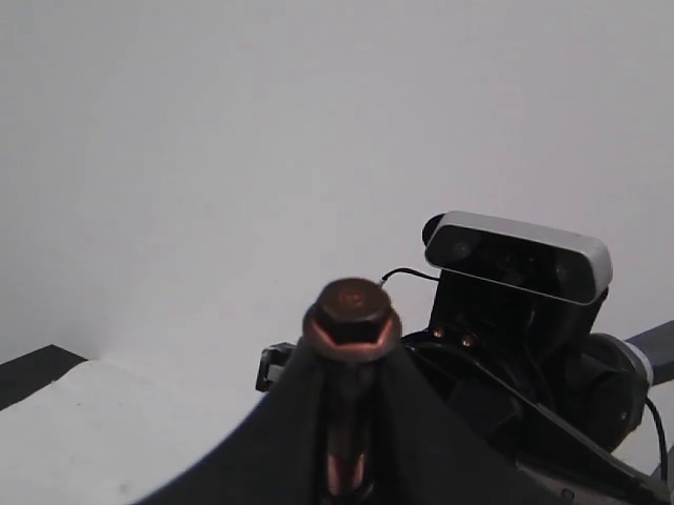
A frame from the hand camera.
The distance between the lens and the point at (4, 80) is 0.71 metres.
From the viewpoint of this photo, the copper-coloured bolt at (350, 314) is 0.10 metres away.
The distance from the camera to the point at (201, 295) exceeds that to the point at (493, 249) by 0.47 metres.
The point at (37, 38) appears at a camera distance of 0.68 metres.
The camera sees the point at (62, 25) at a depth of 0.67 metres.
The point at (30, 266) lies at roughly 0.75 metres from the camera.
Relative to the camera, the point at (65, 316) sits at a depth of 0.75 metres.
The distance separating the copper-coloured bolt at (350, 314) and the point at (201, 295) is roughly 0.64 metres.
